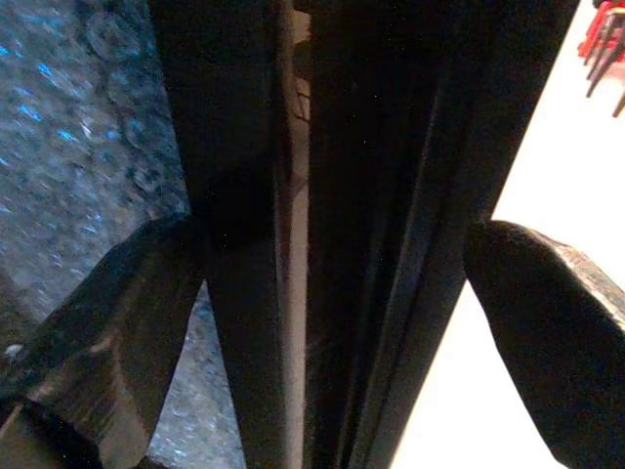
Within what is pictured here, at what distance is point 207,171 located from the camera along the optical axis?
0.086m

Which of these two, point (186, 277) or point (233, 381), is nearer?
point (186, 277)

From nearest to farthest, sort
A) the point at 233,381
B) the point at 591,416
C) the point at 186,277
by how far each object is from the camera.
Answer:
1. the point at 591,416
2. the point at 186,277
3. the point at 233,381

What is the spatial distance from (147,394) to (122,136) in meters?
0.056

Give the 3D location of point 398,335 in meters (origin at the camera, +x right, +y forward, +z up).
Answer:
(0.031, 0.144, -0.039)

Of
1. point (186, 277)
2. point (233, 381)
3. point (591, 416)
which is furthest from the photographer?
point (233, 381)

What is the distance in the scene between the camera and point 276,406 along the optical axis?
0.488ft

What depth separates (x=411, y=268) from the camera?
0.123 m

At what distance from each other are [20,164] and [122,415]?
74 millimetres

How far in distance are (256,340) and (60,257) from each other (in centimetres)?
6.2

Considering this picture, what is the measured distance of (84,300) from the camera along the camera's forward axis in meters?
0.061

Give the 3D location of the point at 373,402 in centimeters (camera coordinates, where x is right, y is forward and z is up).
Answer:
(2.7, 17.5, -7.7)

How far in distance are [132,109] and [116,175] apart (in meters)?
0.019

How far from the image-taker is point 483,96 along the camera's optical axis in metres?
0.087

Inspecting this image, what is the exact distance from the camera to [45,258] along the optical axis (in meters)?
0.114

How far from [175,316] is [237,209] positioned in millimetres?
28

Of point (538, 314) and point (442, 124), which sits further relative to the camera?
point (442, 124)

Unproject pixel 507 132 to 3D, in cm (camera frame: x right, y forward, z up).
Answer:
(4.5, 9.1, 2.3)

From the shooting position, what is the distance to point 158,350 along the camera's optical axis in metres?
0.069

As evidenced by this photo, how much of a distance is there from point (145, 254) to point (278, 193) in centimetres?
3.1

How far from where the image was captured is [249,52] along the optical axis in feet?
0.237

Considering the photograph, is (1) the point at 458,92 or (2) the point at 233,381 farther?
(2) the point at 233,381

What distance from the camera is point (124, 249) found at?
73 mm
